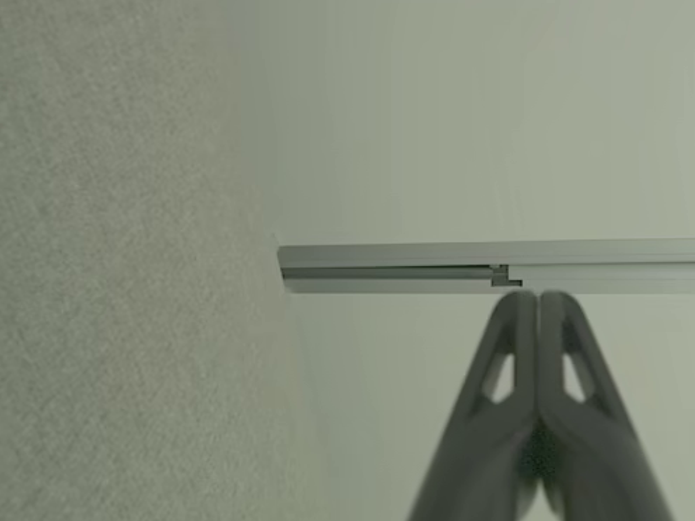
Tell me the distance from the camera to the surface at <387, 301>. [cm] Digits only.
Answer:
78.5
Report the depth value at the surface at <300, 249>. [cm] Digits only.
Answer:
76.8
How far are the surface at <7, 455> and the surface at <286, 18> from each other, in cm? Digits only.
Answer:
52.3
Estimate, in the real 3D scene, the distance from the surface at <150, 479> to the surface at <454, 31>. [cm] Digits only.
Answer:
48.2
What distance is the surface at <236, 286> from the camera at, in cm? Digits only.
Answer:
38.0
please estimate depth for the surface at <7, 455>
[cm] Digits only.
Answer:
23.1
